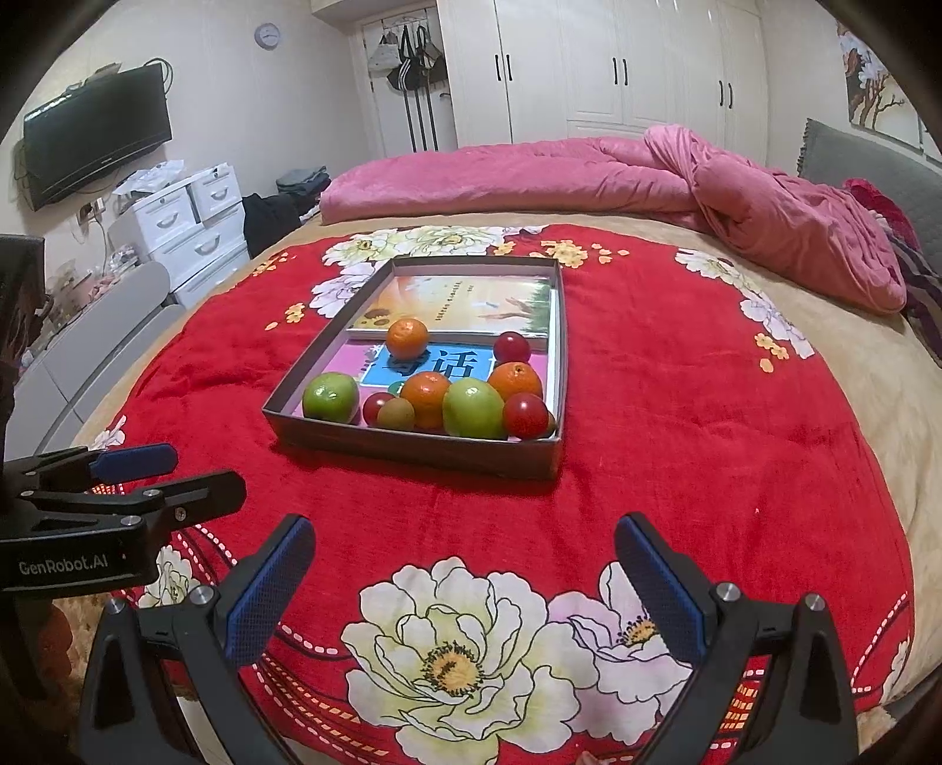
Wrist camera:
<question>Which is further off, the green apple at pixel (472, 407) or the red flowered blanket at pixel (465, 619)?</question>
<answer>The green apple is more distant.</answer>
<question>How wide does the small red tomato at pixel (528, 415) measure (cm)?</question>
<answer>Close to 2.8 centimetres.</answer>
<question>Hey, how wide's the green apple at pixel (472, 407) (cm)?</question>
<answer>Roughly 3.8 centimetres.</answer>
